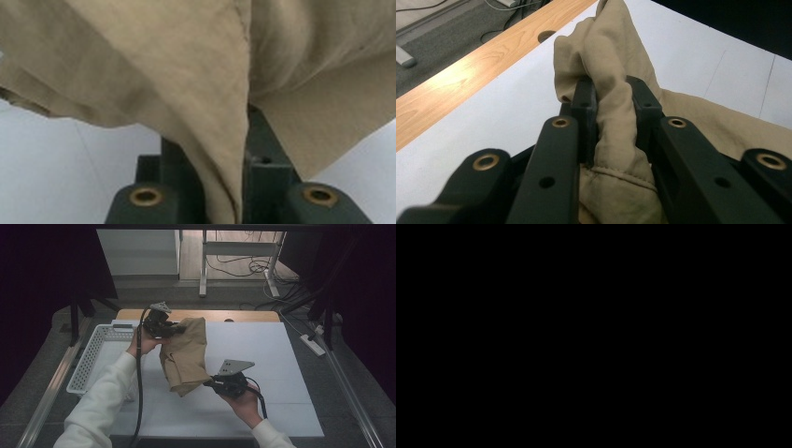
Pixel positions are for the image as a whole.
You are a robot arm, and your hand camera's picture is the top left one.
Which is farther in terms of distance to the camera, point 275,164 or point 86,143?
point 86,143

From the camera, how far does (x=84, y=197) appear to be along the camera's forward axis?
0.760 ft

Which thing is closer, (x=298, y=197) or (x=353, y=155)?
(x=298, y=197)

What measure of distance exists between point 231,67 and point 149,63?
0.016 meters

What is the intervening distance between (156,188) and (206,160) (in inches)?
0.46

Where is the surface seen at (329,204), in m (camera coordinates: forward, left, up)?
(0.070, -0.022, -0.016)

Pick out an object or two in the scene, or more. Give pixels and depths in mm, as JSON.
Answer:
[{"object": "fabric", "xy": [224, 8], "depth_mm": 78}]

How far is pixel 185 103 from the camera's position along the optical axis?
7.4 cm

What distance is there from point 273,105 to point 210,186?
6.5 centimetres

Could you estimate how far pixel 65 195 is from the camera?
0.232m

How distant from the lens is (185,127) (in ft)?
0.246

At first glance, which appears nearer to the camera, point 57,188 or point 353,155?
point 57,188

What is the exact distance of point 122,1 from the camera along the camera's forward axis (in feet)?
0.242

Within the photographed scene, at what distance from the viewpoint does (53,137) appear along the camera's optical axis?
0.259m

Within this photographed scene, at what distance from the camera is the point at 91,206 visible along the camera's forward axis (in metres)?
0.228

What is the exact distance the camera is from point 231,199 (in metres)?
0.078

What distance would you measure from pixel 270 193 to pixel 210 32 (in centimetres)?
3.4

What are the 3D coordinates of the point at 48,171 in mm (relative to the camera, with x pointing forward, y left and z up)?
(241, 93, -37)
